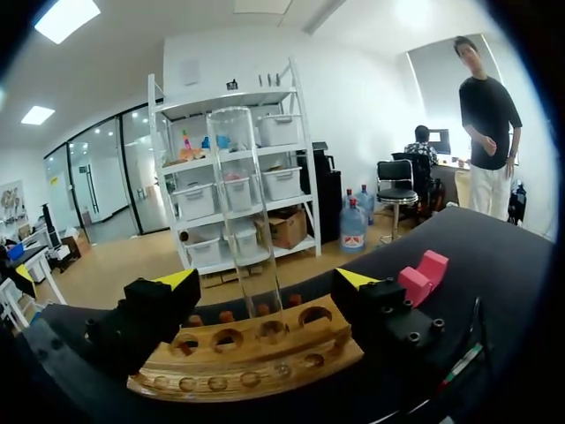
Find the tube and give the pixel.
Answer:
(249, 230)

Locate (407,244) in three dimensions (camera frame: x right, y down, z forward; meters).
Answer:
(0.268, 0.077, 0.289)

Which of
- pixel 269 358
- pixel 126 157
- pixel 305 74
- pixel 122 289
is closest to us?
pixel 269 358

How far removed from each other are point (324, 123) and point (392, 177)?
0.948 metres

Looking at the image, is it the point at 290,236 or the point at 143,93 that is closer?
the point at 290,236

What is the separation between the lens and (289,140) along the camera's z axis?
134.5cm

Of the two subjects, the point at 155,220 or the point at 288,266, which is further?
the point at 155,220

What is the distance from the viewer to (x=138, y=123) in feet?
7.859

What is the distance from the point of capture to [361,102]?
6.098 feet

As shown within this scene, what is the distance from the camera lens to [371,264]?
26.6cm

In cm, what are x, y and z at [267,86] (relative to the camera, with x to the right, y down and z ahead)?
(-3.1, -102.0, 136.5)

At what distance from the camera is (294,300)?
139 mm

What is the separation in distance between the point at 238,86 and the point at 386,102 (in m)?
1.957

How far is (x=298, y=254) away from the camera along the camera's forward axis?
1.708m

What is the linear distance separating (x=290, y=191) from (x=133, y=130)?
2.948 m

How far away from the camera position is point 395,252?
278 mm

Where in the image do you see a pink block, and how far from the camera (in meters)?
[423,276], 0.155 meters

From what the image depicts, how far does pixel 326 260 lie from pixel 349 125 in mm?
1514

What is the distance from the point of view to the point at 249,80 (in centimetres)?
155.0
